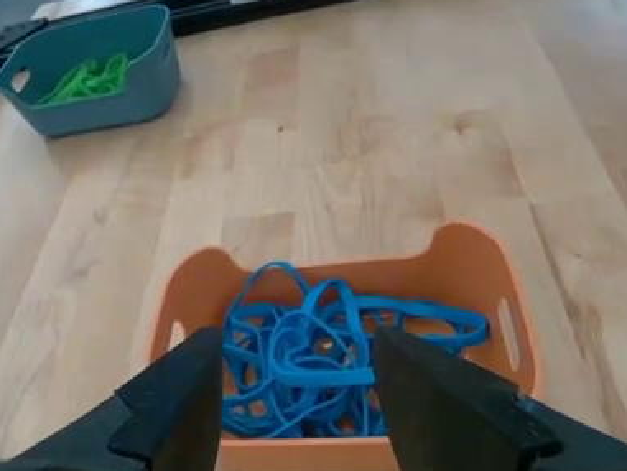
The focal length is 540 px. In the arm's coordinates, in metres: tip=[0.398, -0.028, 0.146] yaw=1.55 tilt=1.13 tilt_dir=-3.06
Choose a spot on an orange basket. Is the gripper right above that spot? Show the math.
Orange basket: at (458, 274)
Spot straight below the gripper: below the image
Offset right in the image: about 0.063 m
Offset up in the image: about 0.107 m
Image right, in the arm's axes = (cos(yaw), sin(yaw)) = (cos(1.55), sin(1.55)) = (0.021, 1.000)
Image up, in the arm's axes = (-sin(yaw), cos(yaw)) = (-1.000, 0.021)
Move = offset right * image right + offset up * image up = 0.063 * (0.021, 1.000) + 0.107 * (-1.000, 0.021) = (-0.106, 0.065) m
Goal = tip + move = (0.398, -0.028) + (-0.106, 0.065) = (0.292, 0.037) m
Length of the move = sqrt((-0.106)^2 + 0.065^2) = 0.124 m
Lined up (within 0.02 m)? 0.124 >= 0.02, so no
